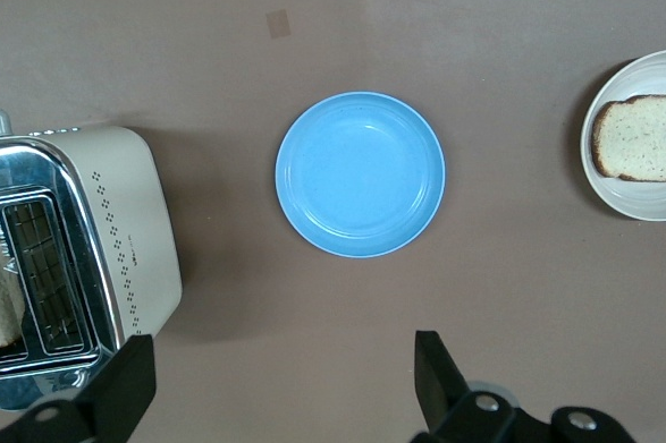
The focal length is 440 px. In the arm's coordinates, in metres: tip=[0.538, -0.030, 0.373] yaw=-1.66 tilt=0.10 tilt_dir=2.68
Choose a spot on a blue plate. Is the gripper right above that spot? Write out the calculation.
Blue plate: pixel (361, 165)
Going straight down, the gripper lands at: (318, 170)
Error right in the picture: about 0.052 m
Error up in the picture: about 0.005 m
Picture right, in the arm's axes = (cos(yaw), sin(yaw)) = (cos(-1.66), sin(-1.66)) = (-0.089, -0.996)
Picture up, in the arm's axes = (-sin(yaw), cos(yaw)) = (0.996, -0.089)
Move = error right * picture right + error up * picture up = 0.052 * (-0.089, -0.996) + 0.005 * (0.996, -0.089) = (0.000, -0.052) m
Target = tip + move = (0.538, -0.030) + (0.000, -0.052) = (0.538, -0.082) m
Distance to move = sqrt(0.000^2 + (-0.052)^2) = 0.052 m
Lined up (within 0.02 m)? 0.052 >= 0.02, so no
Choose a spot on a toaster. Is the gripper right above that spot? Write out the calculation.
Toaster: pixel (70, 199)
Going straight down, the gripper lands at: (318, 170)
Error right in the picture: about -0.202 m
Error up in the picture: about 0.008 m, ignoring height (the point only appears below the landing spot because of the viewpoint)
Picture right, in the arm's axes = (cos(yaw), sin(yaw)) = (cos(-1.66), sin(-1.66)) = (-0.089, -0.996)
Picture up, in the arm's axes = (-sin(yaw), cos(yaw)) = (0.996, -0.089)
Move = error right * picture right + error up * picture up = -0.202 * (-0.089, -0.996) + 0.008 * (0.996, -0.089) = (0.026, 0.200) m
Target = tip + move = (0.538, -0.030) + (0.026, 0.200) = (0.564, 0.170) m
Distance to move = sqrt(0.026^2 + 0.200^2) = 0.202 m
Lined up (within 0.02 m)? 0.202 >= 0.02, so no
